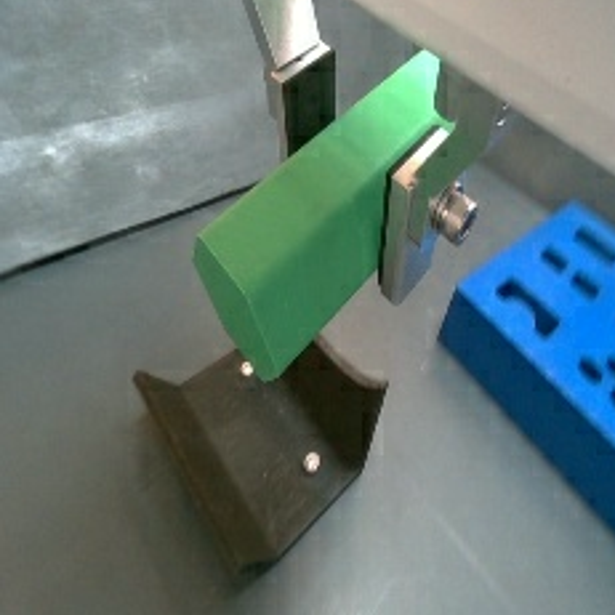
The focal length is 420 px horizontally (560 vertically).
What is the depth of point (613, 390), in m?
0.312
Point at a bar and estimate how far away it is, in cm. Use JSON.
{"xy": [299, 232], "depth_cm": 12.1}
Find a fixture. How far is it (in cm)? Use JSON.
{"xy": [254, 459], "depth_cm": 27.8}
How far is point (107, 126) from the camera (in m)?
0.386
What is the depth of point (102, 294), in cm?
34.8
